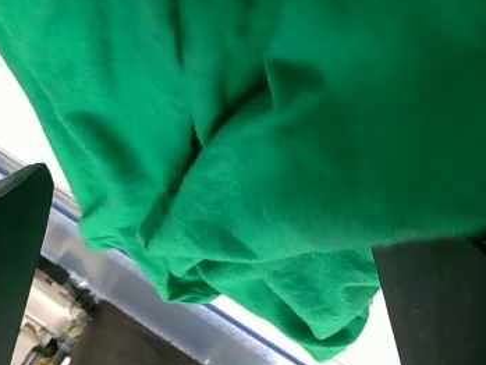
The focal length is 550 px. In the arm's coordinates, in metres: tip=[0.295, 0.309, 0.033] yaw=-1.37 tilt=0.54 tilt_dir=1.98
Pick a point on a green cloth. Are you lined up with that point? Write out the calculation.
Green cloth: pixel (425, 9)
Spot straight below the gripper: (204, 174)
Gap right in the image ≈ 0.035 m
Gap up in the image ≈ 0.070 m
Image right, in the arm's axes = (cos(yaw), sin(yaw)) = (cos(-1.37), sin(-1.37)) = (0.199, -0.980)
Image up, in the arm's axes = (-sin(yaw), cos(yaw)) = (0.980, 0.199)
Move = gap right × image right + gap up × image up = 0.035 × (0.199, -0.980) + 0.070 × (0.980, 0.199) = (0.076, -0.020) m
Target = tip + move = (0.295, 0.309) + (0.076, -0.020) = (0.371, 0.289) m
Length of the move = √(0.076² + (-0.020)²) = 0.079 m
Lined up (within 0.02 m)? 0.079 ≥ 0.02, so no
